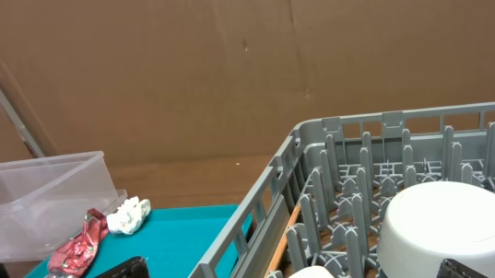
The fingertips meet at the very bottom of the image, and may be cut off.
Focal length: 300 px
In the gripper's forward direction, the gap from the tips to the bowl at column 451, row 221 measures 12 centimetres.
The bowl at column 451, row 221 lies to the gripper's right.
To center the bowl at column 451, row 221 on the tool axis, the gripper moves 12 centimetres to the right and 6 centimetres down.
